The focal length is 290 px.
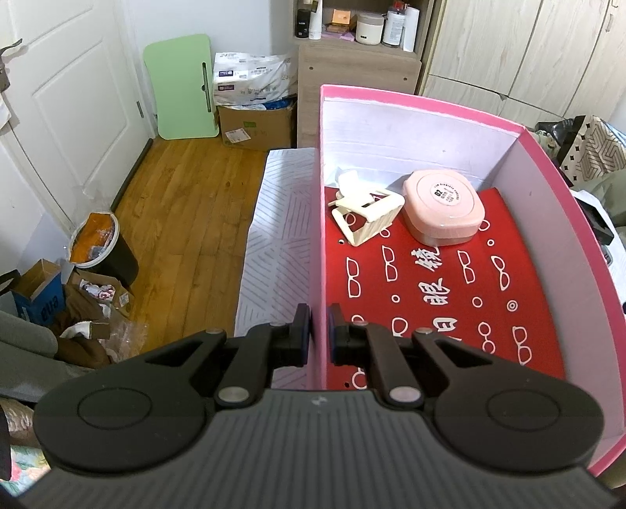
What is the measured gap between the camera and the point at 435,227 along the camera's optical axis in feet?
0.736

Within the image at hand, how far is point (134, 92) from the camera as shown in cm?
115.1

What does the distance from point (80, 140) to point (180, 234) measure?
61.1cm

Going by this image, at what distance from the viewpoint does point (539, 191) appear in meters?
0.201

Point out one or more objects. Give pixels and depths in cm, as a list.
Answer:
- pink box (548, 184): 18.9 cm
- cream holder (366, 215): 21.9 cm
- red liner (450, 298): 20.6 cm
- pink round-cornered case (444, 208): 23.2 cm

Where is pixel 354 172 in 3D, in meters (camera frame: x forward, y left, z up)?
(0.269, -0.036, 0.065)

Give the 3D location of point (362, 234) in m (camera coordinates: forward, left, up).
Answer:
(0.224, -0.036, 0.005)

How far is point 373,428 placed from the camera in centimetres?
4.9

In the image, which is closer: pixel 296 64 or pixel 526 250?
pixel 526 250

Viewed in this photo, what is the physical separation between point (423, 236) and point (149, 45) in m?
1.540

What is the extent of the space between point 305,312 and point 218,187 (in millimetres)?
1221

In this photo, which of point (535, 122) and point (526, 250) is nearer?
point (526, 250)

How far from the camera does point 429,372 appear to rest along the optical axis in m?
0.072

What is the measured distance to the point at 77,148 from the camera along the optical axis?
0.824 meters

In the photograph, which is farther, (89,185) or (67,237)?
(89,185)

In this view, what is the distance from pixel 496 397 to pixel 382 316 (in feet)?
0.474

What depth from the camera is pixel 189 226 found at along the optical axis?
1.101 meters

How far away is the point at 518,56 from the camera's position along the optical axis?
28.67 inches
